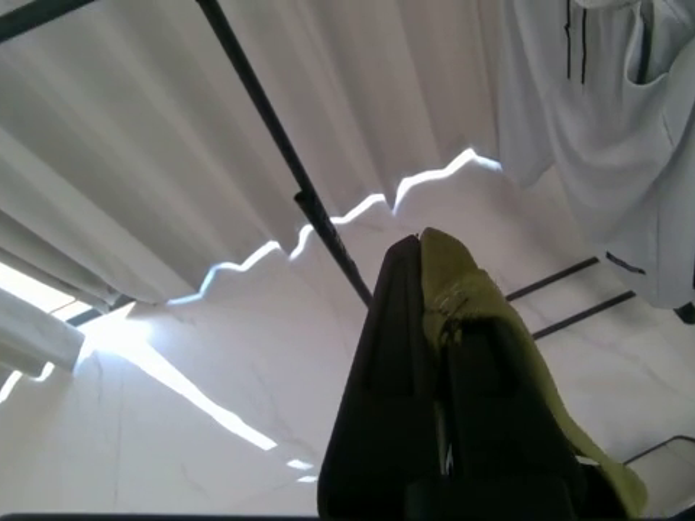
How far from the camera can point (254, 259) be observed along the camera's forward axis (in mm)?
1792

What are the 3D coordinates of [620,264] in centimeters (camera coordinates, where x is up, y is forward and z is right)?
(-0.8, 95.1, 57.6)

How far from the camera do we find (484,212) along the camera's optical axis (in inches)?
62.20

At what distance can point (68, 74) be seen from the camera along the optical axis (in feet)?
3.91

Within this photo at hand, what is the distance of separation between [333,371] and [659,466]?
0.88 metres

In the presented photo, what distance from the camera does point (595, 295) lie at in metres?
1.28

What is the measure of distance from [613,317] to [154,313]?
5.129 feet

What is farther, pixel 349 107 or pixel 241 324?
pixel 241 324

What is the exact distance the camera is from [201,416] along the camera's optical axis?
1.50 m

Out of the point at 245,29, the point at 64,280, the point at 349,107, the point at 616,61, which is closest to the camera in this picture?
the point at 616,61

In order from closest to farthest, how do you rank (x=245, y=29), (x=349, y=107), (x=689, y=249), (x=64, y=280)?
(x=689, y=249) < (x=245, y=29) < (x=349, y=107) < (x=64, y=280)

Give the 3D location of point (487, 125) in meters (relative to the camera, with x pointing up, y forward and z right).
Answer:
(0.470, 1.609, 0.488)

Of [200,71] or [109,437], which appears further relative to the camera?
[109,437]

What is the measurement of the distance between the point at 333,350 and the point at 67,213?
0.90m

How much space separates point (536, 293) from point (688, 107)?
827 millimetres

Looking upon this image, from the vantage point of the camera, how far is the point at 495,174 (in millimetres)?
1652

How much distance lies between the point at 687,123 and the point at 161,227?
1.47 m

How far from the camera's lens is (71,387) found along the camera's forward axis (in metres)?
1.75

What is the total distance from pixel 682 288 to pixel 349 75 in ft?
3.33

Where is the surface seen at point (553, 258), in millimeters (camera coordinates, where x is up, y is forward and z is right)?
(6, 1395, 631)

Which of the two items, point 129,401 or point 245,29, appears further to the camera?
point 129,401

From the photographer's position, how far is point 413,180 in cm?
174.6

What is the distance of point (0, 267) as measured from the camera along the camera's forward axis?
1.54m
